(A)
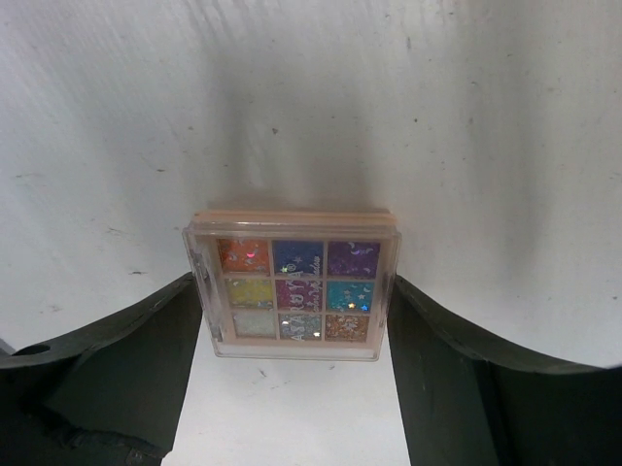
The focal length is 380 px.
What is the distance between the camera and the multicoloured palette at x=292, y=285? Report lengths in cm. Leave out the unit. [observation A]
14.2

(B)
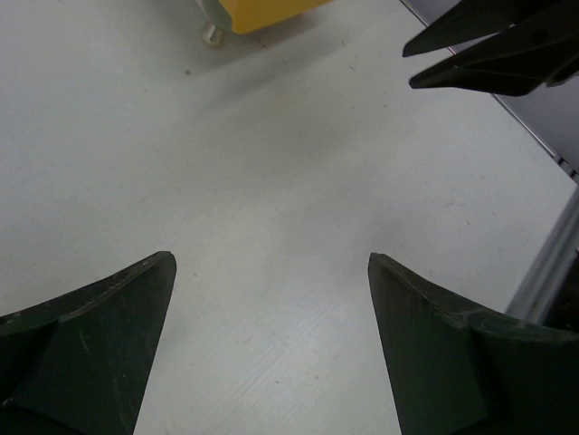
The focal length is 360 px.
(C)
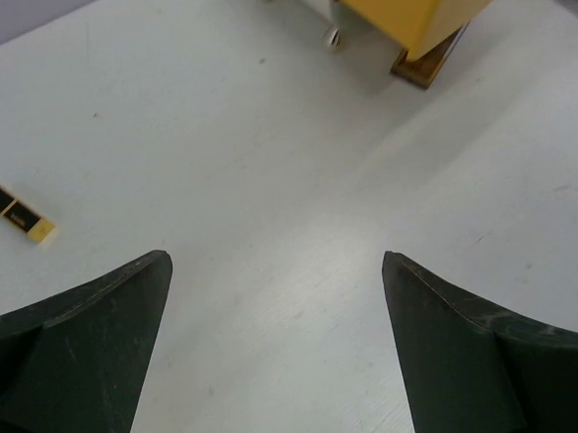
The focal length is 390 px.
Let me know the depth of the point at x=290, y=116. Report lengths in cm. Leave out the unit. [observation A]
11.4

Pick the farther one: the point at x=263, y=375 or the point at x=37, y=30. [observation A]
point at x=263, y=375

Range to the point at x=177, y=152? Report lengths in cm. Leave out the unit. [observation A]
12.5

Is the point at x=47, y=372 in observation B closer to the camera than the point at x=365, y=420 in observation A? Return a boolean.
True

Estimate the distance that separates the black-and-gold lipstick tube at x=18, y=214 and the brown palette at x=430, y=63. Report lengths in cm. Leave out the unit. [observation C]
48.6

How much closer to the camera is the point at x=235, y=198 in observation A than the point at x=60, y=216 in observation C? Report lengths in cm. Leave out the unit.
26.7

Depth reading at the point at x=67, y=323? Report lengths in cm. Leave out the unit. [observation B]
7.8

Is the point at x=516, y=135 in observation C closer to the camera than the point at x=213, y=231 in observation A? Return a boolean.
False

